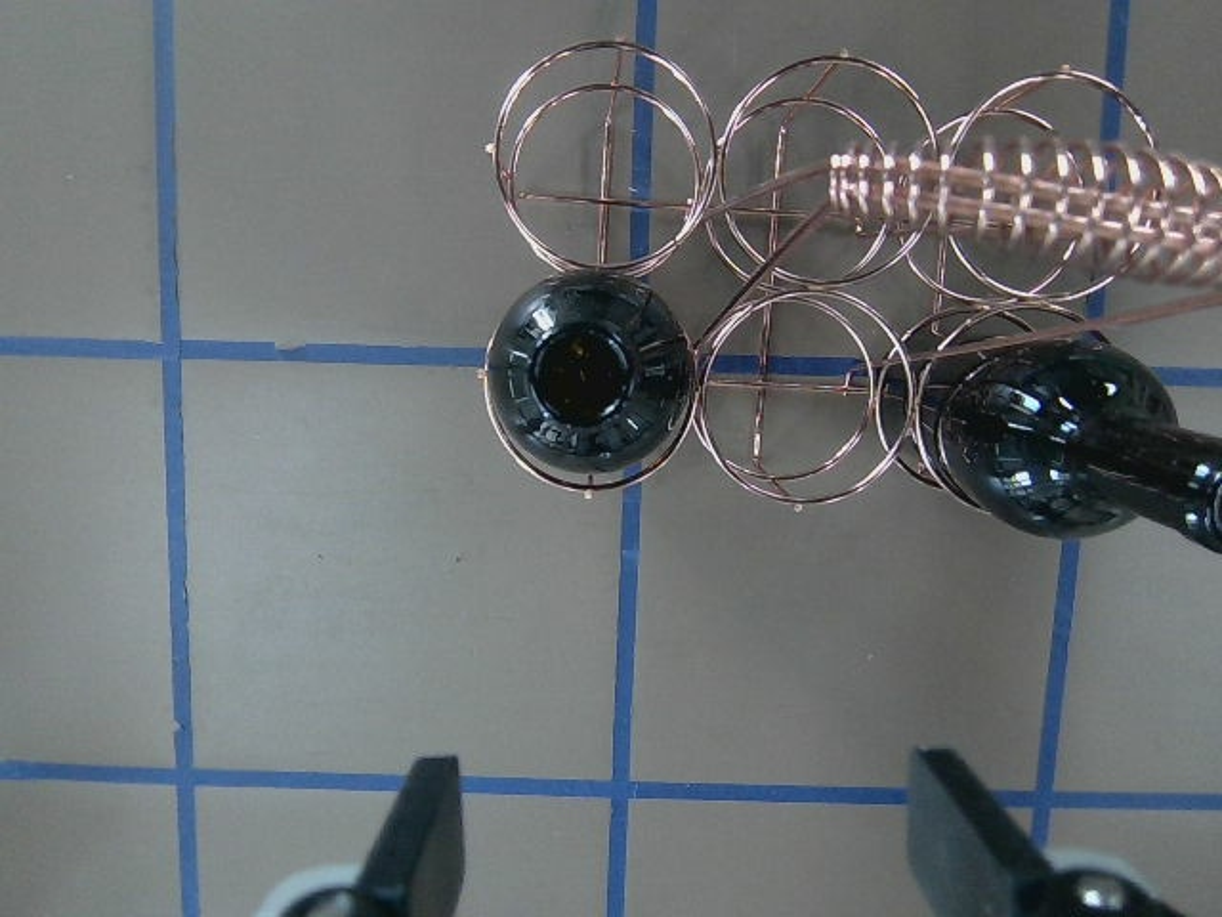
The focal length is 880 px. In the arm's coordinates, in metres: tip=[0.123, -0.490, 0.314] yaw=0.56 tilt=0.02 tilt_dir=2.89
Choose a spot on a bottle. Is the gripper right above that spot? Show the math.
Bottle: pixel (1058, 434)
Where the gripper would land: (645, 519)
Error right in the picture ≈ 0.132 m
Error up in the picture ≈ 0.054 m
Picture right, in the arm's axes = (cos(yaw), sin(yaw)) = (cos(0.56), sin(0.56)) = (0.847, 0.531)
Picture up, in the arm's axes = (-sin(yaw), cos(yaw)) = (-0.531, 0.847)
Move = error right * picture right + error up * picture up = 0.132 * (0.847, 0.531) + 0.054 * (-0.531, 0.847) = (0.083, 0.116) m
New position = tip + move = (0.123, -0.490) + (0.083, 0.116) = (0.206, -0.374) m
Distance to move = sqrt(0.083^2 + 0.116^2) = 0.143 m
Lined up (within 0.02 m)? 0.143 >= 0.02, so no
